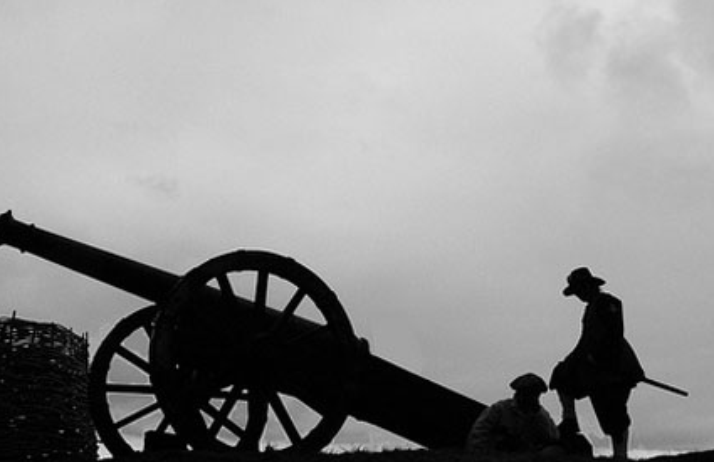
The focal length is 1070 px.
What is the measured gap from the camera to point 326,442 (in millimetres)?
11016

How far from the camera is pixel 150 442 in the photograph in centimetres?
1108

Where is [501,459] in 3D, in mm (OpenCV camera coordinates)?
(1404, 2220, 10402)

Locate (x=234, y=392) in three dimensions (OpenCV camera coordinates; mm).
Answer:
(-1244, 1636, 10859)

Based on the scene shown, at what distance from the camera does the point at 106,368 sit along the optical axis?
12.3 m

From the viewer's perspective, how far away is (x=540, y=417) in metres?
11.7

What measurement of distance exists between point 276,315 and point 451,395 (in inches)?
93.1

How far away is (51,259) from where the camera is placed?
1207 cm

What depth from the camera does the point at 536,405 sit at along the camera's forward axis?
38.4ft

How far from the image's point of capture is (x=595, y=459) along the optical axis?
11085 millimetres

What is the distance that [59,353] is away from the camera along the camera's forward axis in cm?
1254

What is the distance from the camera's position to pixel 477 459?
10.3 meters

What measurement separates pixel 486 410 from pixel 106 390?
426 centimetres

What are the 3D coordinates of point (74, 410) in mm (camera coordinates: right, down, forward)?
(-3323, 2116, 12583)
